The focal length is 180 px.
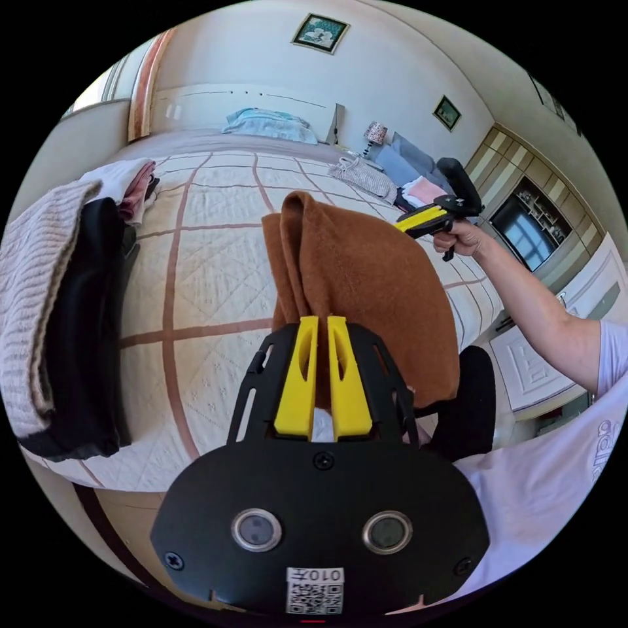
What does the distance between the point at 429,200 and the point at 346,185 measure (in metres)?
0.389

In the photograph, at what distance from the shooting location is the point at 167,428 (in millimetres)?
127

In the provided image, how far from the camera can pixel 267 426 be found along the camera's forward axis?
0.061m

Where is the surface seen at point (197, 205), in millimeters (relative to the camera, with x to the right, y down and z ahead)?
(-252, -245, 294)

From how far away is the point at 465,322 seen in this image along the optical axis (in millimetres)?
411

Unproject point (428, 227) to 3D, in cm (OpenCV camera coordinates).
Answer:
(15.6, -12.9, 20.8)

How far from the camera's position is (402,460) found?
0.144ft

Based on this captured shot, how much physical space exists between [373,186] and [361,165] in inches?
9.39

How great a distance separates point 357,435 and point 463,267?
32.99 inches

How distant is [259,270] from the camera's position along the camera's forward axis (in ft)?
0.820

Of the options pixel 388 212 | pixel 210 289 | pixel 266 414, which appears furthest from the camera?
pixel 388 212

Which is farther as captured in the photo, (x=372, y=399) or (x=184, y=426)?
(x=184, y=426)

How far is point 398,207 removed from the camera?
0.698 metres

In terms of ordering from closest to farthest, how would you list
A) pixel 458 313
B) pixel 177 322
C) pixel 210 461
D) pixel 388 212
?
1. pixel 210 461
2. pixel 177 322
3. pixel 458 313
4. pixel 388 212

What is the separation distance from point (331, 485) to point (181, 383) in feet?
0.592

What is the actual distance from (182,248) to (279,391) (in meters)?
0.282

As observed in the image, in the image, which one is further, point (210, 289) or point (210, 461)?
point (210, 289)

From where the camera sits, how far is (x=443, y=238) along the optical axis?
23.3 cm

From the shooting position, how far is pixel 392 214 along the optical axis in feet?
1.968

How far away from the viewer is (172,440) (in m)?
0.124

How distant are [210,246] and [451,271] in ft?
2.273

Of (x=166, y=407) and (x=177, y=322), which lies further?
(x=177, y=322)

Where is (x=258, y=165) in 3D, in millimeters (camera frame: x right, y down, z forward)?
(-214, -562, 505)
